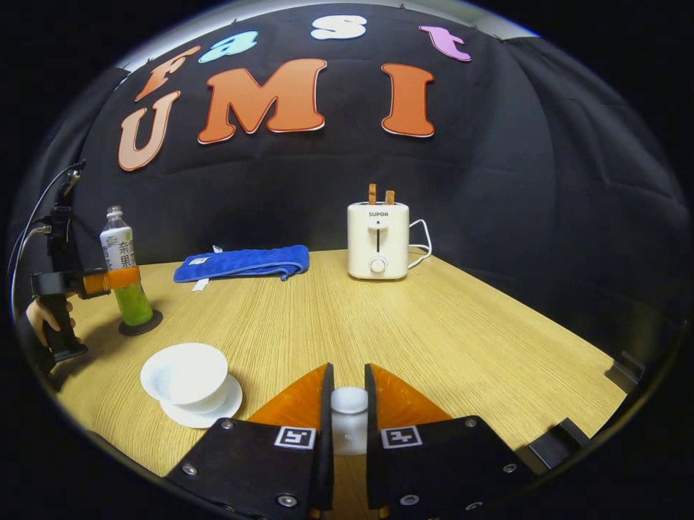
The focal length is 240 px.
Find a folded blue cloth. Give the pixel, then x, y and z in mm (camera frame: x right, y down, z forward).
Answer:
(243, 263), at (-247, 8, 511)

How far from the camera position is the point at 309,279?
0.496 metres

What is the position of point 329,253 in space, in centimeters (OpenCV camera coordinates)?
(-5.2, -2.1, 68.1)

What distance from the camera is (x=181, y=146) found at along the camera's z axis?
481 mm

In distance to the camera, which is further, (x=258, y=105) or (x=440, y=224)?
(x=440, y=224)

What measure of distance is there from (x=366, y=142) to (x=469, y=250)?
48.6 centimetres

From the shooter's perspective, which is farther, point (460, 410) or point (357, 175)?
point (357, 175)

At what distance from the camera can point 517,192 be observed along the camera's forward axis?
20.44 inches

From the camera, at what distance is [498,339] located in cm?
23.0

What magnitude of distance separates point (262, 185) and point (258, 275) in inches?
11.46

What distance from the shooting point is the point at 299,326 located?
0.983 ft

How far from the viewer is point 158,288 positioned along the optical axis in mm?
412

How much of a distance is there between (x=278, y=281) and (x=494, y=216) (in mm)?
639

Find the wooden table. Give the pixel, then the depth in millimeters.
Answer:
(423, 332), 271 millimeters

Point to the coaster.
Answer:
(139,328)

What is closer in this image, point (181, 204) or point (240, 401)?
point (240, 401)

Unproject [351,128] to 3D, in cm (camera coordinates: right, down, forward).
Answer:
(1.4, -41.1, 54.4)

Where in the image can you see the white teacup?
(185, 373)

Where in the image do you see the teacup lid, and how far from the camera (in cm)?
(349,419), 8.5 cm

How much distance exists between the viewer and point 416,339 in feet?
0.842

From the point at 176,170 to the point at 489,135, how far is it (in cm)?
96.3

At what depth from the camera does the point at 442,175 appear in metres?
0.619

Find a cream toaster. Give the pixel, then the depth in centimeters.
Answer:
(378, 240), 43.6 centimeters
